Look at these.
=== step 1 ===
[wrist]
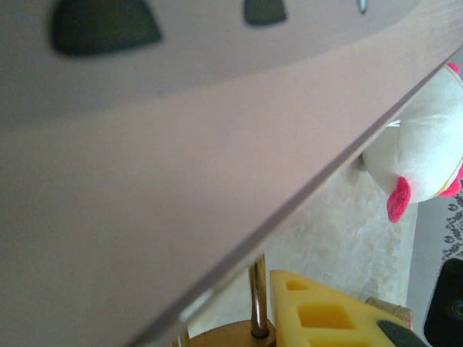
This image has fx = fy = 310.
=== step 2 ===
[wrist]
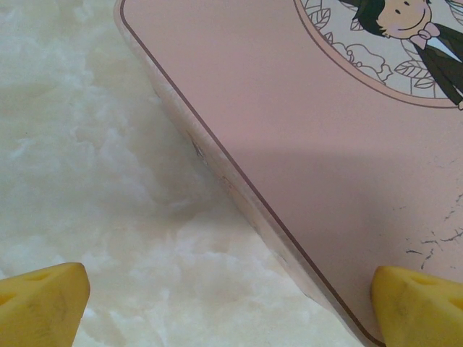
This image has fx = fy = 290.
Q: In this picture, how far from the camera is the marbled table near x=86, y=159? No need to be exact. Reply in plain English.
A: The z-distance from the camera to the marbled table near x=86, y=159 is 0.19m.
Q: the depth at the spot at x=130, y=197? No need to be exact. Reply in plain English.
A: In this image, the depth of the spot at x=130, y=197 is roughly 0.19m.
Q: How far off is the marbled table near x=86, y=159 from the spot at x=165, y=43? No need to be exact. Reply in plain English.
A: The spot at x=165, y=43 and the marbled table near x=86, y=159 are 0.11m apart.
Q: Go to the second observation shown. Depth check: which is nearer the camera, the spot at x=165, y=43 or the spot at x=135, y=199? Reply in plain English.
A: Of the spot at x=165, y=43 and the spot at x=135, y=199, the camera is closer to the spot at x=165, y=43.
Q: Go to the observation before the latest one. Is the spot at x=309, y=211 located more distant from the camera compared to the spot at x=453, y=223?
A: No.
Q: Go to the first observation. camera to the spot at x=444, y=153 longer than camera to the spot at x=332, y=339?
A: Yes.
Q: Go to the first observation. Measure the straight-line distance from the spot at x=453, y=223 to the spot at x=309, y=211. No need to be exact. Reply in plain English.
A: The straight-line distance between the spot at x=453, y=223 and the spot at x=309, y=211 is 0.50m.
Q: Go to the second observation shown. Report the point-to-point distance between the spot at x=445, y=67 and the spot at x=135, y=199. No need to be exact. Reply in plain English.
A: Between the spot at x=445, y=67 and the spot at x=135, y=199, the distance is 0.18m.
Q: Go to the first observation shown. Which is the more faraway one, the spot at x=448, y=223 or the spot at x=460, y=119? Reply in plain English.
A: Between the spot at x=448, y=223 and the spot at x=460, y=119, the object deeper in the scene is the spot at x=448, y=223.
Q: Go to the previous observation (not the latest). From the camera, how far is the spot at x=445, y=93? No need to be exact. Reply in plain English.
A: Seen from the camera, the spot at x=445, y=93 lies at a depth of 0.23m.
